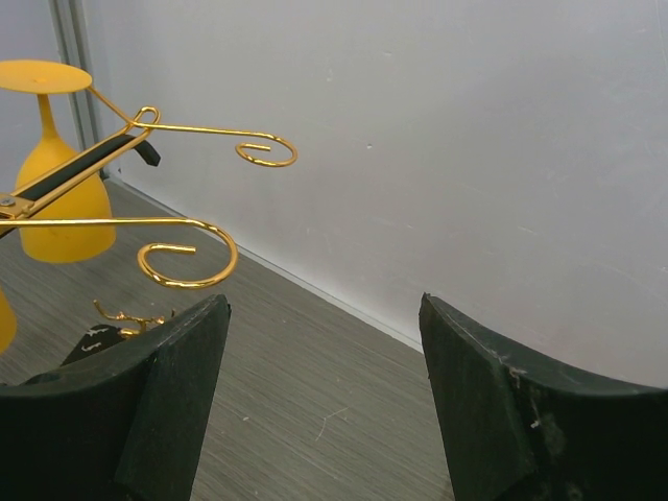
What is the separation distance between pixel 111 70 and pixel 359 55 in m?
0.418

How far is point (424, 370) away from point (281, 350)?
190 mm

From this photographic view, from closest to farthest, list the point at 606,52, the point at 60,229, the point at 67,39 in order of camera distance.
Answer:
the point at 606,52, the point at 60,229, the point at 67,39

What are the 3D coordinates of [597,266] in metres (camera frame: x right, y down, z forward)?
(0.278, 0.012, 0.420)

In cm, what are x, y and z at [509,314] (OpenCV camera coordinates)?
(22.1, 7.2, 49.6)

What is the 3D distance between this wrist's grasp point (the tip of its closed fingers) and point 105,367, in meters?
0.080

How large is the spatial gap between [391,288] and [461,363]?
0.466m

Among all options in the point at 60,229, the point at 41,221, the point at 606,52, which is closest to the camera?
the point at 41,221

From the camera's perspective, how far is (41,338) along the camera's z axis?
1.529 ft

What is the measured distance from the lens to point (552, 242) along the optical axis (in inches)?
16.94

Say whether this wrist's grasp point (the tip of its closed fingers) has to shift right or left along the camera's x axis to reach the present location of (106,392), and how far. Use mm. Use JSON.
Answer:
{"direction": "left", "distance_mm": 36}

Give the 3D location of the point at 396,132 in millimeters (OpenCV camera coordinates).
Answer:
(75, -137, 455)

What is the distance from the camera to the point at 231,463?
0.405 m

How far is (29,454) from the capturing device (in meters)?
0.056

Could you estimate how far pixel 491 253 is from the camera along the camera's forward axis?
470 millimetres

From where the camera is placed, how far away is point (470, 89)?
398 mm

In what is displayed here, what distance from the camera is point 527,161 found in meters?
0.404

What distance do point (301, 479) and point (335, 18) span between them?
47.4 centimetres

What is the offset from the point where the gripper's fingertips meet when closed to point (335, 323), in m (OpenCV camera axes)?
(0.012, 0.076, 0.421)

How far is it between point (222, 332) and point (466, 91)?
0.361 metres

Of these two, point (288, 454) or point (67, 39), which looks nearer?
point (288, 454)

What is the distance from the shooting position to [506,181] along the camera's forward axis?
0.423m

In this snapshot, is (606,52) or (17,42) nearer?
(606,52)

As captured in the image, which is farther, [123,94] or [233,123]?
[123,94]

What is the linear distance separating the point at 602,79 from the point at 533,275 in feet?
0.674

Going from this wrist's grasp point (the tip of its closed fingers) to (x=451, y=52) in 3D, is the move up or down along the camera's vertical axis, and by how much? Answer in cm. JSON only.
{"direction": "up", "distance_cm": 21.2}

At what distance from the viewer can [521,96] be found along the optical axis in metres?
0.380
